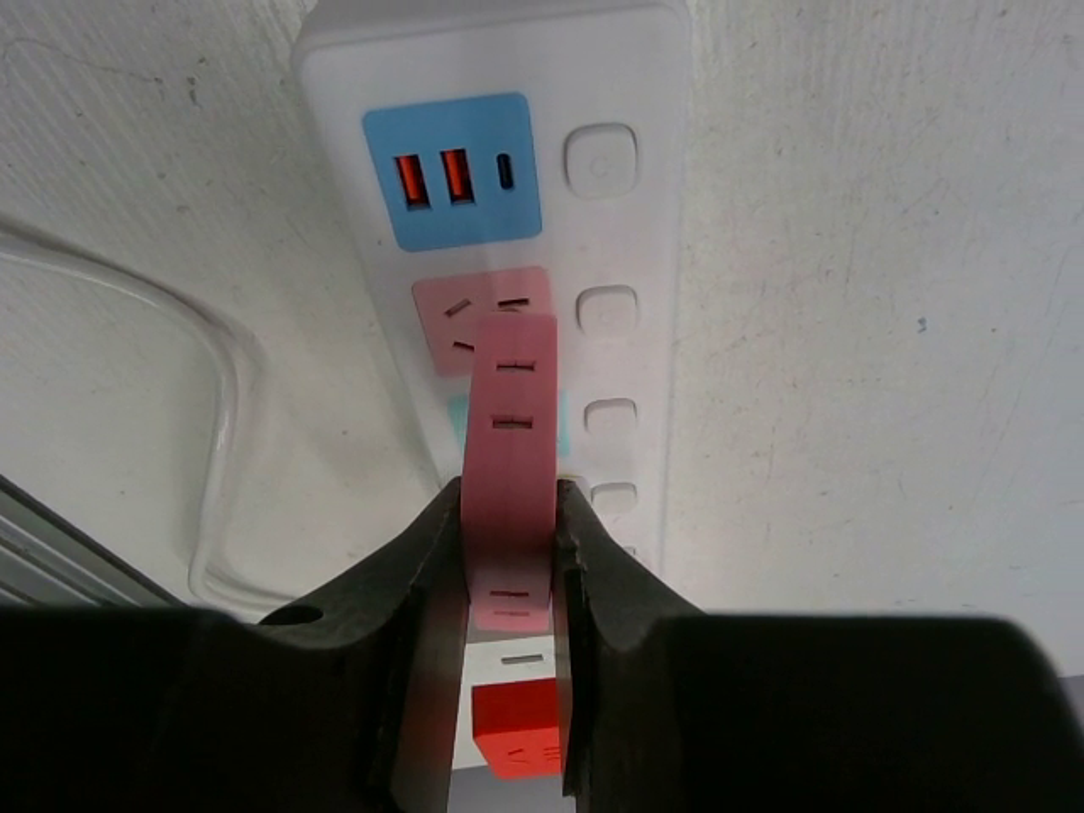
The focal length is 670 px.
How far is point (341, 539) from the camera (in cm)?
29.9
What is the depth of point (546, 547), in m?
0.12
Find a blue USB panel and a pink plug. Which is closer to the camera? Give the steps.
Blue USB panel: at (453, 173), depth: about 14.4 cm
Pink plug: at (514, 458), depth: about 11.7 cm
Comparison: 11.7 < 14.4
Answer: pink plug
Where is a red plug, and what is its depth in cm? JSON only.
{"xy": [517, 729], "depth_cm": 23.5}
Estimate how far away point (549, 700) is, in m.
0.24
